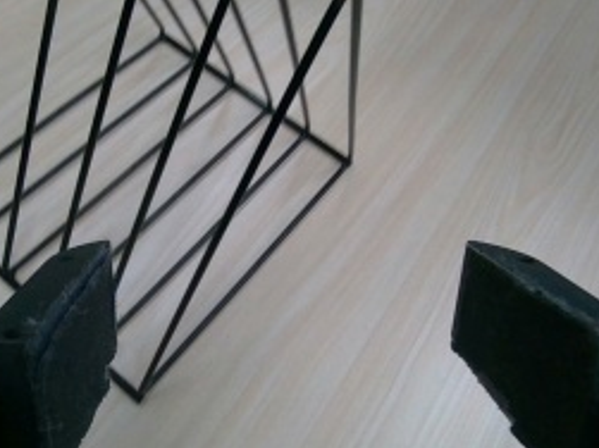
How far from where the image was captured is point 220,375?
0.260 metres

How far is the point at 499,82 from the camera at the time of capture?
405 mm

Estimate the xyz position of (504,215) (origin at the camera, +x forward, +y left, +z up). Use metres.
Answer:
(0.346, -0.129, 0.005)

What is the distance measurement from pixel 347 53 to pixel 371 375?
0.768 feet

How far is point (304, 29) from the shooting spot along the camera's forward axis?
393mm

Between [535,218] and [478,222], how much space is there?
0.041m

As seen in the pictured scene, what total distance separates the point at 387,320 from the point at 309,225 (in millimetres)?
71

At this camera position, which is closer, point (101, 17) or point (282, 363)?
point (282, 363)

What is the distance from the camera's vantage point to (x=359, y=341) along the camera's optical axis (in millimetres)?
284

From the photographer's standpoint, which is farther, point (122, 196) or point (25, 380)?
point (122, 196)

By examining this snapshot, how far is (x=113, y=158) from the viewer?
0.308 meters

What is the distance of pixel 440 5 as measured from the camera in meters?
0.435

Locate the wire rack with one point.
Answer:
[141, 160]

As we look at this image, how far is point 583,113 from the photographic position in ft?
1.334

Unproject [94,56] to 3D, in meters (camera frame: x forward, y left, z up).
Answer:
(0.344, 0.140, 0.115)

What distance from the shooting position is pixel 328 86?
37.0 centimetres

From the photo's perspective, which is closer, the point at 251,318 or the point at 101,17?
the point at 251,318
